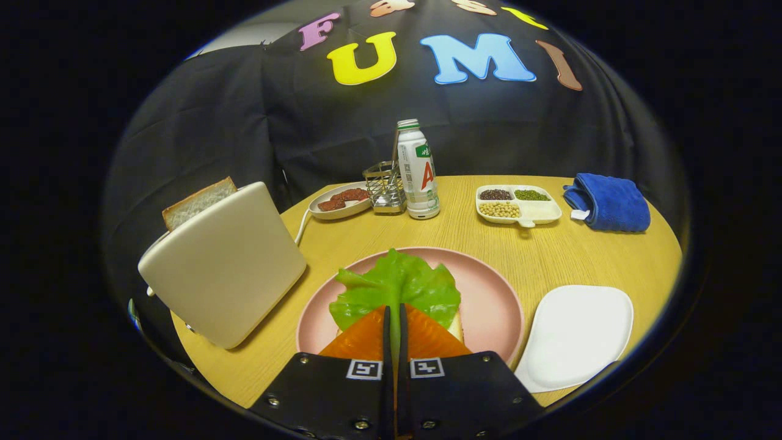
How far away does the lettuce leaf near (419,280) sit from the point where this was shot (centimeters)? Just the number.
18
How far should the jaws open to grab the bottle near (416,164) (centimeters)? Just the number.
6
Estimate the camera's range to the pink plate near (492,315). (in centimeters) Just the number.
15
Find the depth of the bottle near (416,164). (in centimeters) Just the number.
32
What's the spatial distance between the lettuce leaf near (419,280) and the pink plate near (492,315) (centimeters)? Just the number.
8
